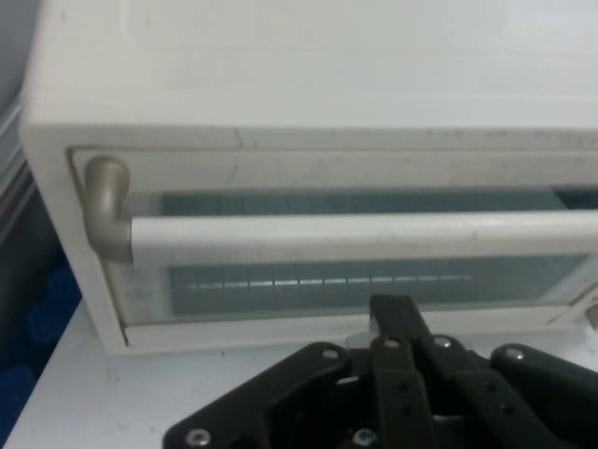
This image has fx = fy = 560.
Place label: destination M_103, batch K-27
Q: How far is the handle at pixel [355, 237] from me, looking through this camera (centimeters)? Digits only.
A: 27.1
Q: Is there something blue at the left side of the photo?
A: Yes, there is something dark blue at the lower left.
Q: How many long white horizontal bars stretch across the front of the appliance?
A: There is one long white bar.
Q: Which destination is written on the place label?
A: M_103
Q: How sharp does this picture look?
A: Somewhat soft and blurry
Q: which is deeper pixel [229, 115] or pixel [88, 349]
A: pixel [88, 349]
Q: Is pixel [43, 183] in excess of 40 centimetres from the lens?
A: No
